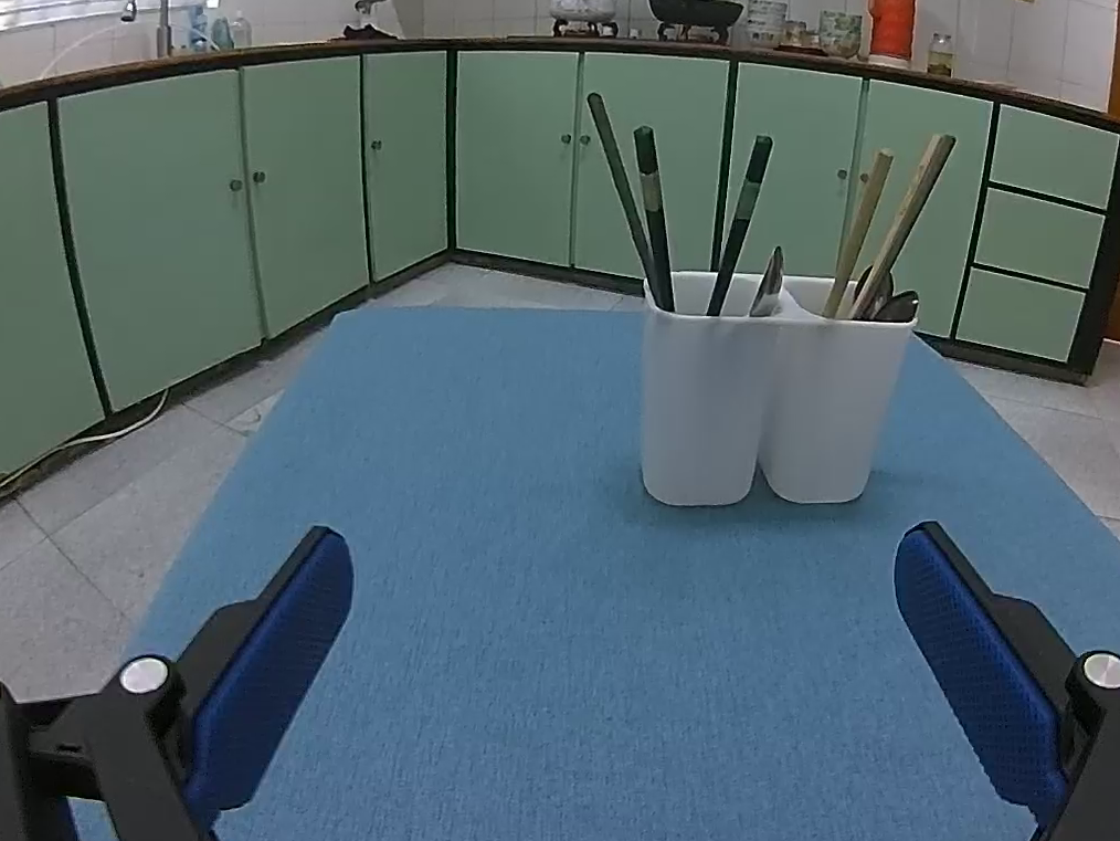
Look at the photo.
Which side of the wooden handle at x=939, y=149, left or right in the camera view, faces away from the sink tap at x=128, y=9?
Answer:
right
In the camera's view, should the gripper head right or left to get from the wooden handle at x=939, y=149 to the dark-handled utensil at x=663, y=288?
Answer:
left
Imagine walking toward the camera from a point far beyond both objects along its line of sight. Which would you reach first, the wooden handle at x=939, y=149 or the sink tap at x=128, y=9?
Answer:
the sink tap
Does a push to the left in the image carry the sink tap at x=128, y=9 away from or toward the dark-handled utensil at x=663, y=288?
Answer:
away from
